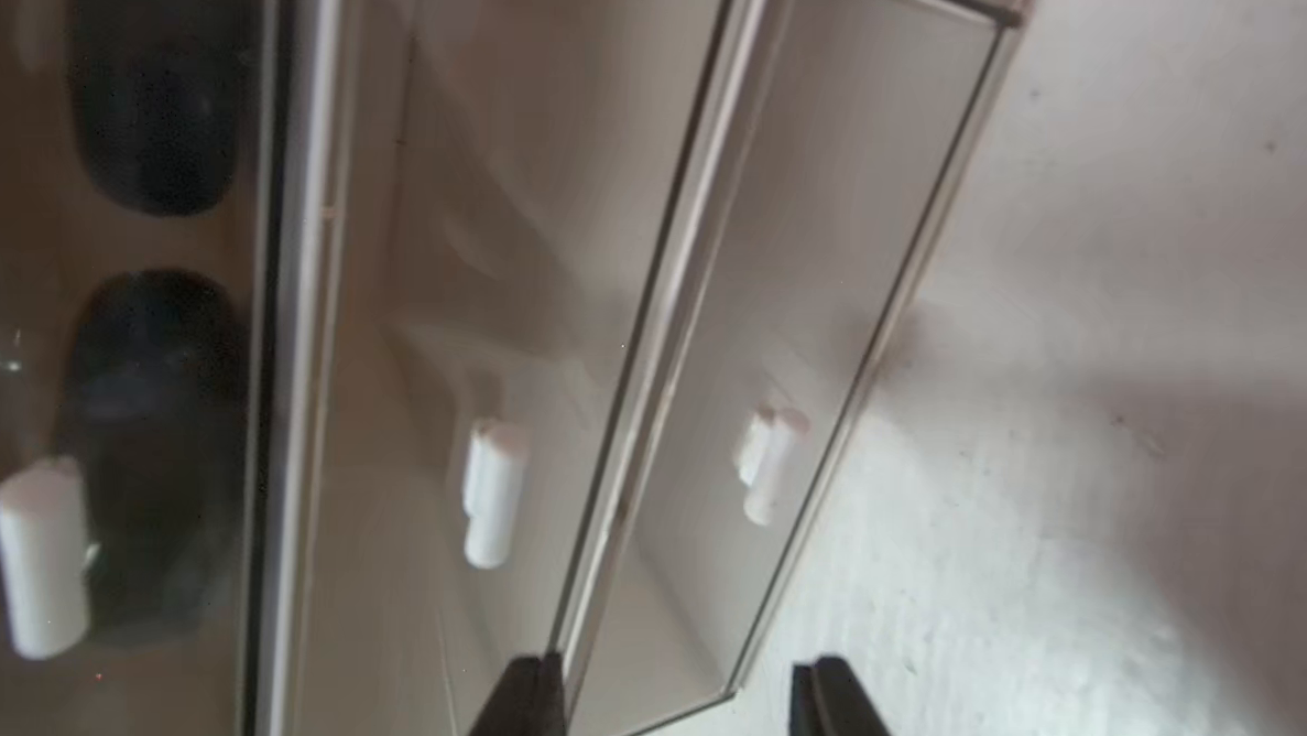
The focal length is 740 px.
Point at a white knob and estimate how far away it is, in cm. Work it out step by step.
Location: (39, 502)
Edge pixels: (34, 464), (49, 657)
Span in pixels = sqrt((49 - 34)^2 + (657 - 464)^2) = 194 px
Physical span: about 2.1 cm
Depth = focal length * physical span / span in pixels = 740 * 2.1 / 194 = 8.0 cm
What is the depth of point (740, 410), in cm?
12.5
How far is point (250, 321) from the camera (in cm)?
8.2
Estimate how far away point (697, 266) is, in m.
0.105
